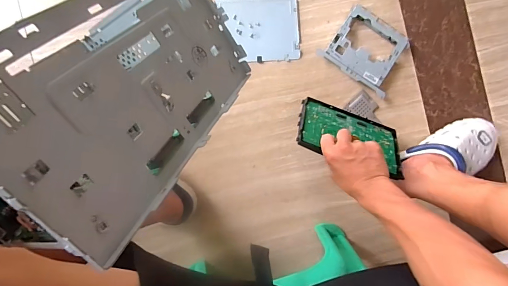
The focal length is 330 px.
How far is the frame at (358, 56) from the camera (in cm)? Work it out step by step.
Endpoints: (320, 51), (385, 96)
Physical size: about 17.3 cm
Size in the image = sqrt((385 - 320)^2 + (96 - 51)^2) = 79 px
Distance = focal length * physical size / size in the image = 330 * 17.3 / 79 = 72.3 cm
